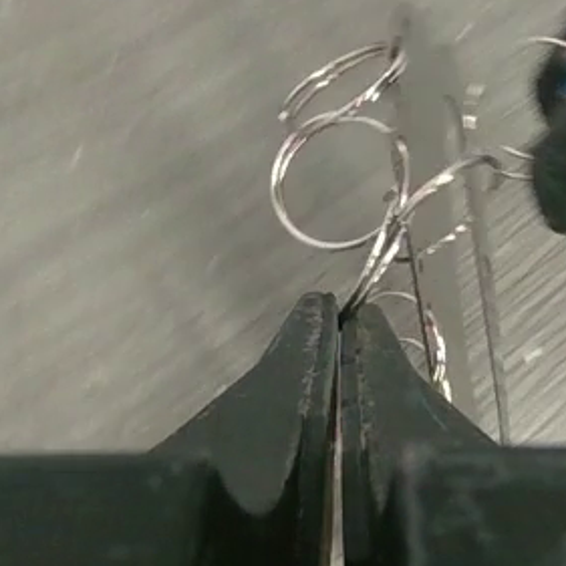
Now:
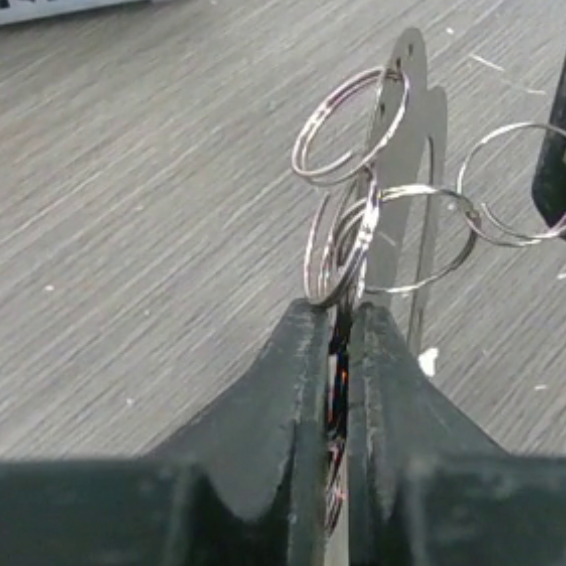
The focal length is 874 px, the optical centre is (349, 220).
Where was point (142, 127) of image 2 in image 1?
out of view
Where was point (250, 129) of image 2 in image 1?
out of view
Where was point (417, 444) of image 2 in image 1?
on the gripper
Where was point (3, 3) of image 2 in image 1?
out of view
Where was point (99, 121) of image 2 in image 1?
out of view
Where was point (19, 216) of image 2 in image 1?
out of view
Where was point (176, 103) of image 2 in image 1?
out of view
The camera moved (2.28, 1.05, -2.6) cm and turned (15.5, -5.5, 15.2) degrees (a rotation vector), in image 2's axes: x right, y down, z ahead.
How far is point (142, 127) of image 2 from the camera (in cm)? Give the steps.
Match in image 1: out of view, so can't triangulate
Depth by eye ~ 34.6 cm
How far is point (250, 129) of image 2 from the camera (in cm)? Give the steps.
Match in image 1: out of view, so can't triangulate
Depth by eye ~ 34.9 cm
